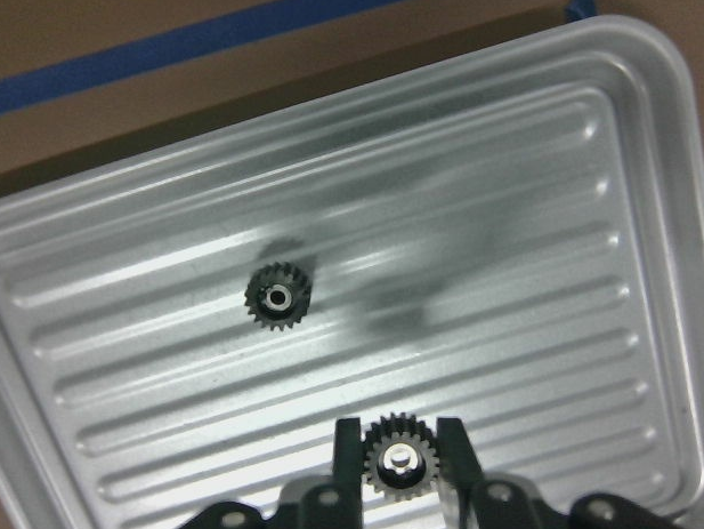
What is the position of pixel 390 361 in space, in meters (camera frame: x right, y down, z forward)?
(0.014, 0.034, 0.188)

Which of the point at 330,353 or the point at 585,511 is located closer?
the point at 585,511

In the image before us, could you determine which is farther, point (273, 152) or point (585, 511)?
point (273, 152)

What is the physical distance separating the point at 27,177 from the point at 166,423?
96 mm

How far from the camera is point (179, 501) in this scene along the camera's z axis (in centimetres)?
19.9

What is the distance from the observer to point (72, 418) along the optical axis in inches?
7.54

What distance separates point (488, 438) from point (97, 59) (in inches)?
7.31

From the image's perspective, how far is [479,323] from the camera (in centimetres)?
18.6

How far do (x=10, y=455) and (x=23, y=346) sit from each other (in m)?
0.040

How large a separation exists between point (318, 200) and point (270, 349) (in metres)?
0.055

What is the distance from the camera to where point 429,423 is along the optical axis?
7.59 inches

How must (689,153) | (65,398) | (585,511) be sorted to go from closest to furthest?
1. (585,511)
2. (689,153)
3. (65,398)

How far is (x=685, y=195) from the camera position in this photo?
172 millimetres

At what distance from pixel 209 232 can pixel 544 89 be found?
11.9cm

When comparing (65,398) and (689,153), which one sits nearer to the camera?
(689,153)

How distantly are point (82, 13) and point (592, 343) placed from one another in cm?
20.2

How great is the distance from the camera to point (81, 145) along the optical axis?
0.573 ft

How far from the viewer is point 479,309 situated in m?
0.184

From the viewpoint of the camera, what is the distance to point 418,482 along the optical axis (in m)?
0.133

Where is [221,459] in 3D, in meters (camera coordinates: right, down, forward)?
(-0.048, 0.072, 0.196)

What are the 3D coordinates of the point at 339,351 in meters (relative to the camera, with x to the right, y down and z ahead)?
(-0.004, 0.031, 0.187)

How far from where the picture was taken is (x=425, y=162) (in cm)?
17.4

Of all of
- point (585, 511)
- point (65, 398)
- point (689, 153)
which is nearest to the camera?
point (585, 511)
